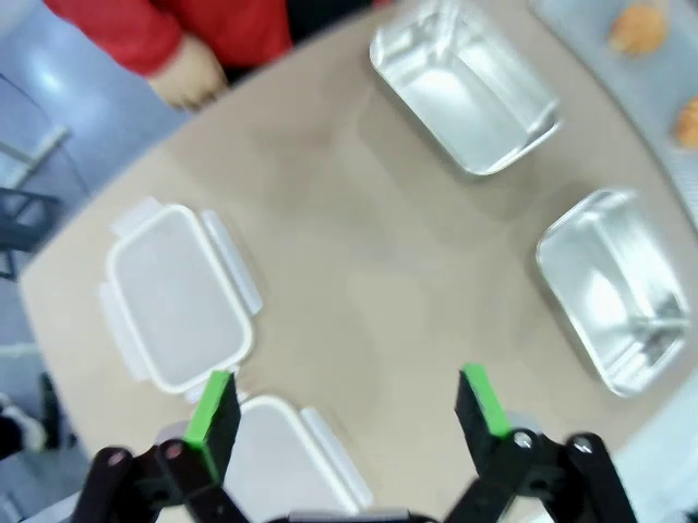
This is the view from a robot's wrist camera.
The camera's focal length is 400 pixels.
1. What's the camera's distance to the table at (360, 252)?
The table at (360, 252) is at a depth of 0.388 m.
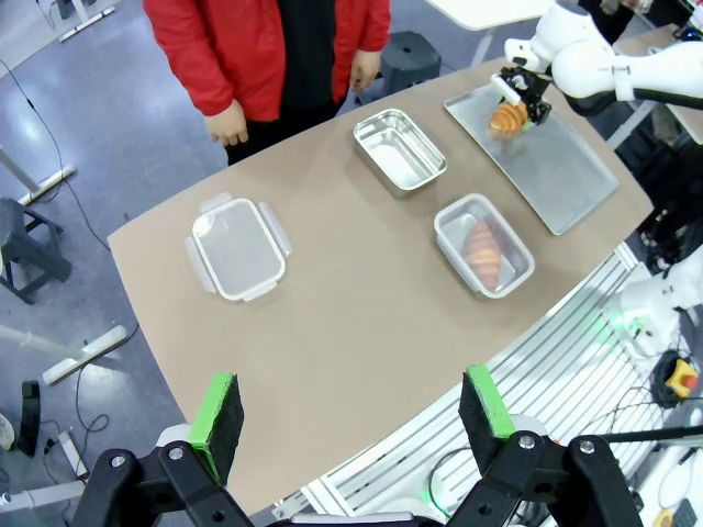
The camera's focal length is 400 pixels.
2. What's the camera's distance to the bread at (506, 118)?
The bread at (506, 118) is at a depth of 0.849 m.
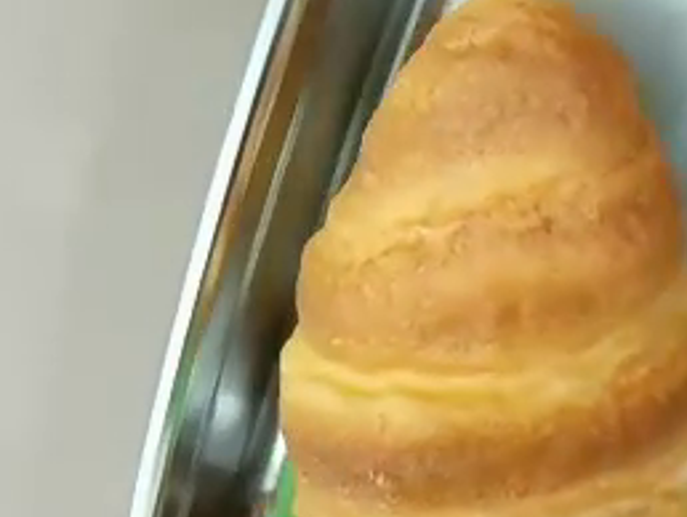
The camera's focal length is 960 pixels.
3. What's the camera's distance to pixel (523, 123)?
Pixel (523, 123) is at a depth of 0.102 m.
